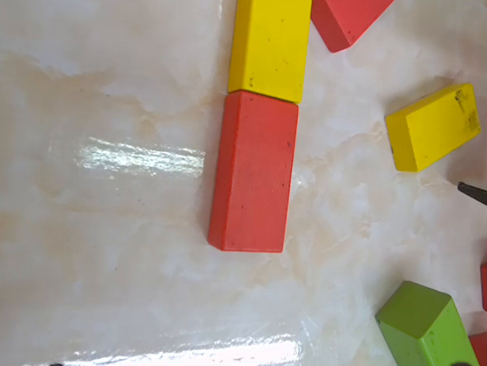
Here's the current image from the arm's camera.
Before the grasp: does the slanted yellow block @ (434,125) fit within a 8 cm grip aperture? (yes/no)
yes

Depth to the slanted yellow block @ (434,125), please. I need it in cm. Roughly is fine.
It's about 21 cm away.

